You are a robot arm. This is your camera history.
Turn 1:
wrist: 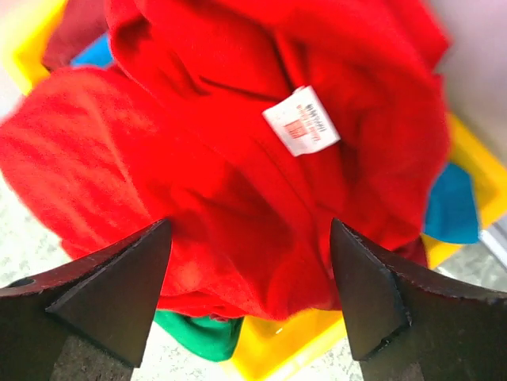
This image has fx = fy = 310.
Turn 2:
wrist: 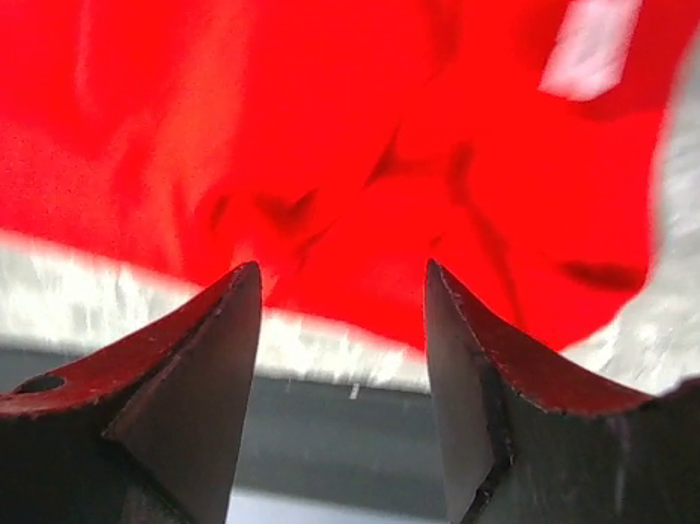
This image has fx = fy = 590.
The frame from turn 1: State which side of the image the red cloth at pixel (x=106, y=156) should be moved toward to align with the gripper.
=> Right
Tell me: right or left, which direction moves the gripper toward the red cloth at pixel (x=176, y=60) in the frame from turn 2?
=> Left
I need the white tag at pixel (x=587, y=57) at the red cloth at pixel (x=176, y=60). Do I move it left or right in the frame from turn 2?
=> Left
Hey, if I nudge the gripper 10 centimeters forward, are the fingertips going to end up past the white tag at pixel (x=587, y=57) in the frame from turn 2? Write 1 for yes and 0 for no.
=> 1
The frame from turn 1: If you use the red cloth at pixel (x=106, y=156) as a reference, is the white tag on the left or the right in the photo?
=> Right
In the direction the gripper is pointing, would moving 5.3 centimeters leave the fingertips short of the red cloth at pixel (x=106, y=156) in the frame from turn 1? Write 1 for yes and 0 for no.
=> 0
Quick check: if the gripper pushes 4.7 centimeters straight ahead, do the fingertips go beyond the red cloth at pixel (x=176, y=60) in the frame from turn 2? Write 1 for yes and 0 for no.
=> 0
